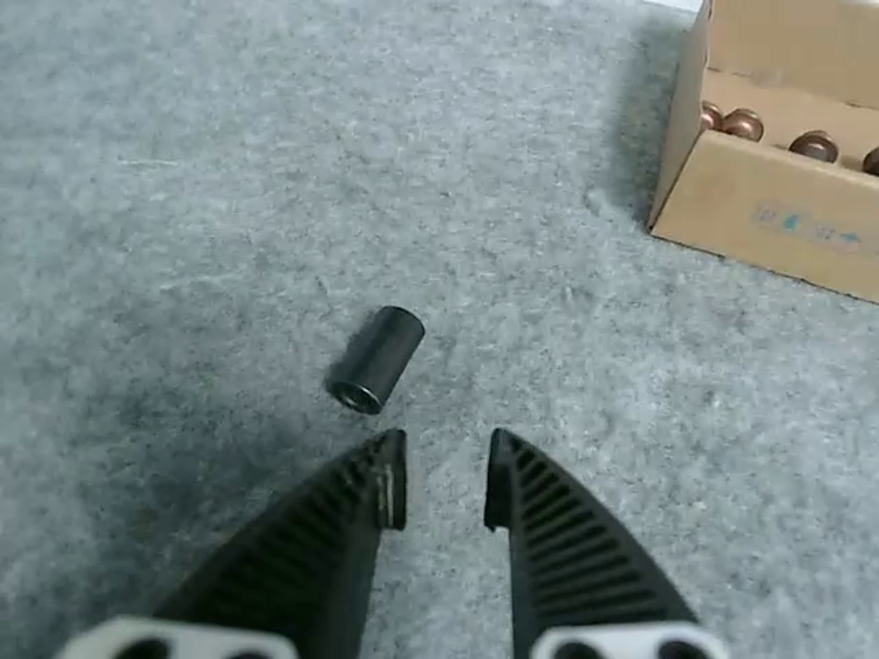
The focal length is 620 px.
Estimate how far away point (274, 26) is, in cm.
32.7
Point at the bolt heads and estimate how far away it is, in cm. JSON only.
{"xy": [742, 124], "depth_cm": 28.9}
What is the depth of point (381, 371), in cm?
19.5
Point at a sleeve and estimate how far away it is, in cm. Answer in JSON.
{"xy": [378, 357], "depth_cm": 19.7}
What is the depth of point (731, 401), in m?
0.217
